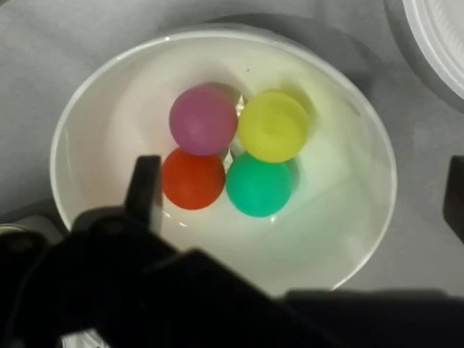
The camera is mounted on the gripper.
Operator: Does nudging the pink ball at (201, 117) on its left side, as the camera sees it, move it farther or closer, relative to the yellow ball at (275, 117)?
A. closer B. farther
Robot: A
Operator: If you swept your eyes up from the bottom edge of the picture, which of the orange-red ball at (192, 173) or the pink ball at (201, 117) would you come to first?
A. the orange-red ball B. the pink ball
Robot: A
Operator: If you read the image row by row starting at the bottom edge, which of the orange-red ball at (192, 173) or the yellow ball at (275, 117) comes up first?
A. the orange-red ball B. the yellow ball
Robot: A
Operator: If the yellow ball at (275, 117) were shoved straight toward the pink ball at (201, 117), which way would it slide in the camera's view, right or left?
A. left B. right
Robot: A
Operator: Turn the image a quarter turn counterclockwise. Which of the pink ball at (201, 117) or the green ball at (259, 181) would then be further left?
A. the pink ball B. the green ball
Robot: A
